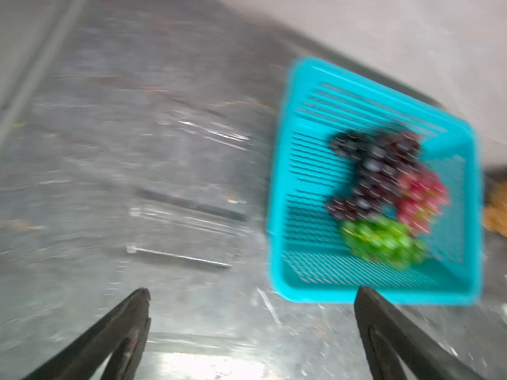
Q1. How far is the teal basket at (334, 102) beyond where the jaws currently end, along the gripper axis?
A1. About 25.7 centimetres.

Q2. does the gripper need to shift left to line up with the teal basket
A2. No.

